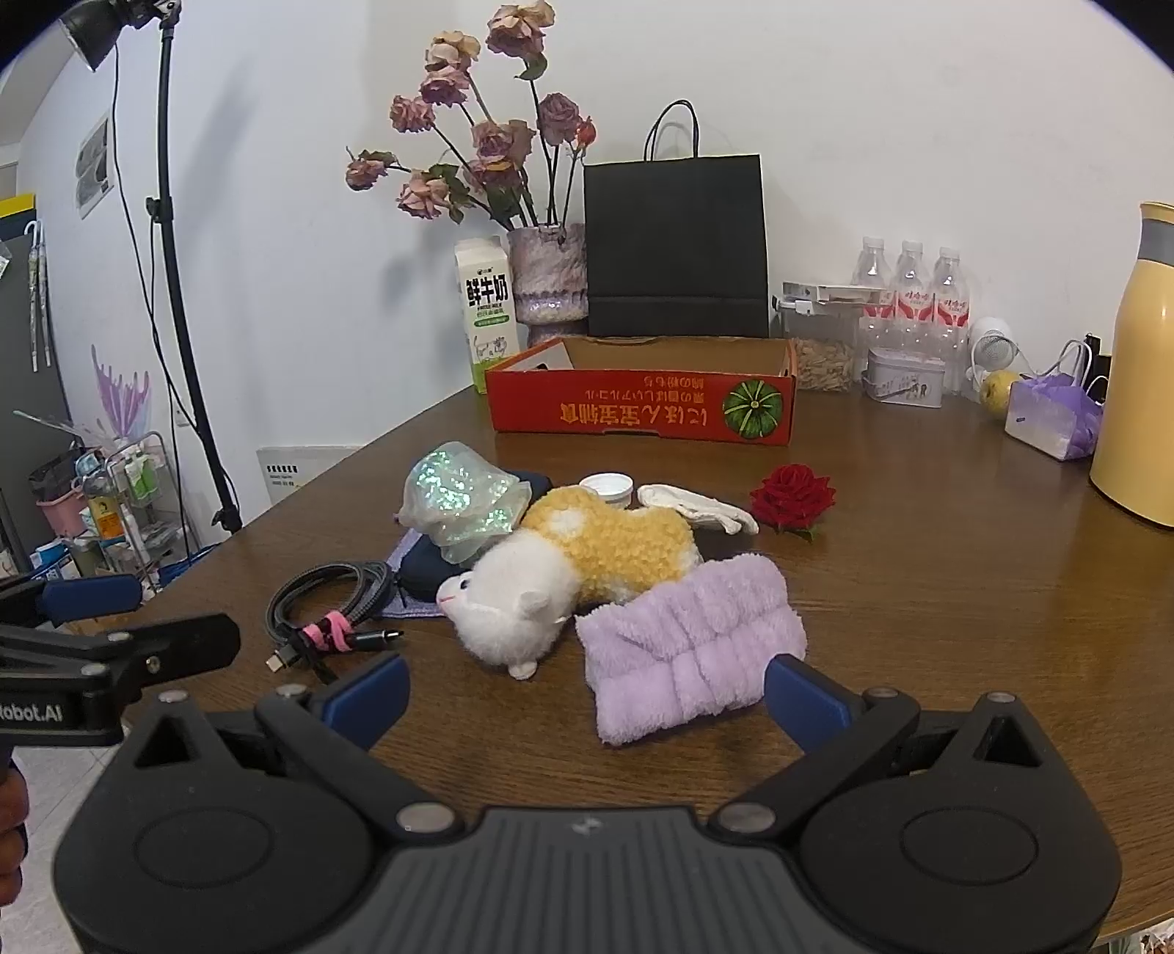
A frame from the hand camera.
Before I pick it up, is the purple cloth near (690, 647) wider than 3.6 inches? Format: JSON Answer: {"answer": false}
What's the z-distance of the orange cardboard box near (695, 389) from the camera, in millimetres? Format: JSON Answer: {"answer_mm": 494}
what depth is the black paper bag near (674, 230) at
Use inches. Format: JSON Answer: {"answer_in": 24.8}
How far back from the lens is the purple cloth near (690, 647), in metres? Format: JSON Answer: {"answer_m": 0.208}
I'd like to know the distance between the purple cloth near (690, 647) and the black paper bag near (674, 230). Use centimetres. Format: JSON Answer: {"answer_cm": 61.2}
